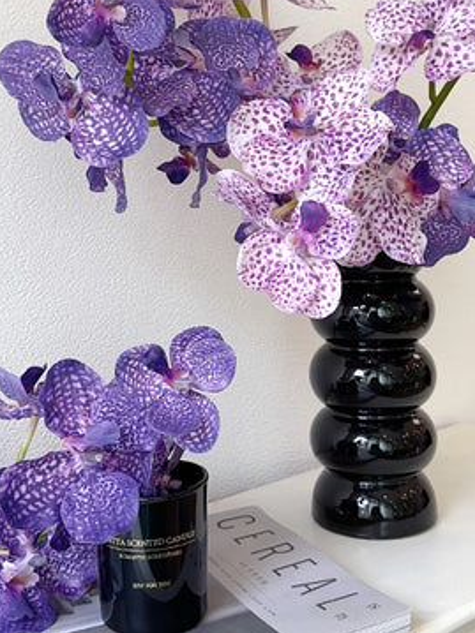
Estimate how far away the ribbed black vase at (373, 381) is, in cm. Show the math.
Opposite edges: (378, 257), (381, 539)
Real size ≈ 26.1 cm
Size in pixels = √((381 - 378)² + (539 - 257)²) = 282 px
Focal length ≈ 1010 px
Distance from the camera = focal length · real size / size in pixels = 1010 · 26.1 / 282 = 93.5 cm
